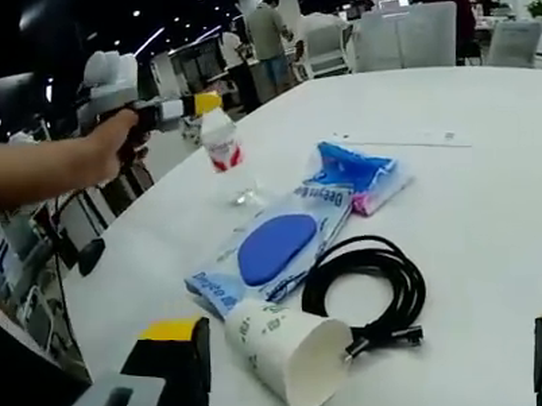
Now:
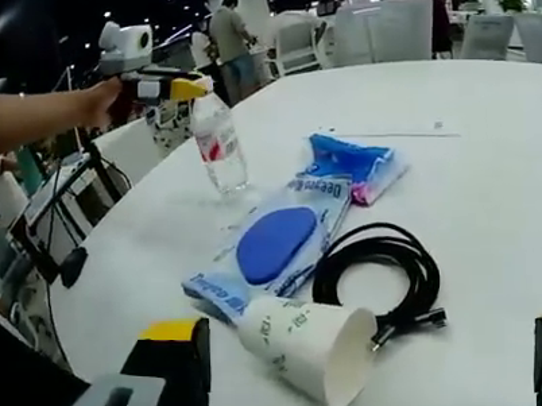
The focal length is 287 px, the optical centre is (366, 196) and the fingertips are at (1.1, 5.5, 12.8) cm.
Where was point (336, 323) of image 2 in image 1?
[304, 331]
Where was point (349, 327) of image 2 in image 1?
[316, 337]
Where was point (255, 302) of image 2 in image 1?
[241, 303]
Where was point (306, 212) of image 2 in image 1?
[307, 219]
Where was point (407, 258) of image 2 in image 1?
[394, 270]
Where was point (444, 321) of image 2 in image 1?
[420, 340]
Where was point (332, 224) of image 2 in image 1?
[329, 232]
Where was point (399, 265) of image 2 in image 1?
[386, 277]
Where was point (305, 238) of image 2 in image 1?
[303, 244]
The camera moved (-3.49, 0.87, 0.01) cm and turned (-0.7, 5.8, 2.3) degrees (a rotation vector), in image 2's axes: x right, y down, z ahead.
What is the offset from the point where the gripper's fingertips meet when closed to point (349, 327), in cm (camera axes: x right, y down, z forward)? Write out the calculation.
Same point in image 1: (316, 337)
Lens distortion: noticeable, but triangulation still works here
Corrected for the turn = (316, 337) rotated by (0.7, -5.8, -2.3) degrees = (292, 338)
Shift in x = 292 - 349 = -57 px
Pixels from centre = 292 - 366 = -74 px
Depth = (focal length * move right - pixels from centre * move ahead) / shift = (287 * (-3.49) - (-74) * 0.01) / (-57) = (-1001.63 - (-0.74)) / (-57) = -1000.89 / (-57) = 17.6 cm
Right of the camera: about -1.1 cm
Down from the camera: about 8.6 cm
From the fingertips = (right, down, depth) - fingertips = (-1.1, 8.6, 17.6) - (1.1, 5.5, 12.8) = (-2.2, 3.1, 4.8) cm
Between the fingers? no
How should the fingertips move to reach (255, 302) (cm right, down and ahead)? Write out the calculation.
Same point in image 1: (241, 303)
Lens distortion: too large to triangulate
Depth: about 19.5 cm
Right of the camera: about -8.4 cm
Down from the camera: about 8.1 cm
From the fingertips = (right, down, depth) - fingertips = (-8.4, 8.1, 19.5) - (1.1, 5.5, 12.8) = (-9.5, 2.6, 6.7) cm
Between the fingers? no
